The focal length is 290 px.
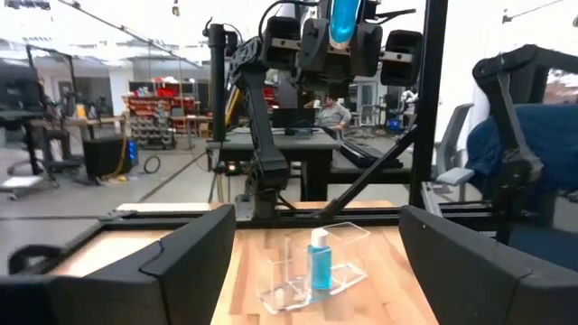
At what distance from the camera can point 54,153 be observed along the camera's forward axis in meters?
3.823

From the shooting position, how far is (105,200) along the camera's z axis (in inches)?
128.51

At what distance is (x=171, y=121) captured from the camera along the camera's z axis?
5145 mm

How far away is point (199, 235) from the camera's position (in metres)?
0.078

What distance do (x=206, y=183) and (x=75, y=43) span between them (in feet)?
10.282

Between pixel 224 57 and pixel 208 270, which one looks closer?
pixel 208 270

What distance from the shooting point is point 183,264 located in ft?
0.222

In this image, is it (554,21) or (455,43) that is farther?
(554,21)

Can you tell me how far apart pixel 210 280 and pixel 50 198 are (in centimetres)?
423.5

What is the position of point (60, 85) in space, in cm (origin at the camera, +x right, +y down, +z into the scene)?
(-360.2, -124.6, 451.5)

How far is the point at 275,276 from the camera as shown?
0.486 m

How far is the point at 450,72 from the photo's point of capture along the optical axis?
362.1 centimetres

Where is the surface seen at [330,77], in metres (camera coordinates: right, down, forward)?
(0.051, -0.113, 0.377)

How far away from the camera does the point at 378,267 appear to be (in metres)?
0.512

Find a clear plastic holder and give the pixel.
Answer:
(307, 268)

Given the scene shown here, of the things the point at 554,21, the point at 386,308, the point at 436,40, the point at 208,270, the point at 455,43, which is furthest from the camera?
the point at 554,21

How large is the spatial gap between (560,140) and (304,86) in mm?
1479

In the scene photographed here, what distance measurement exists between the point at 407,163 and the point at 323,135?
1.074ft
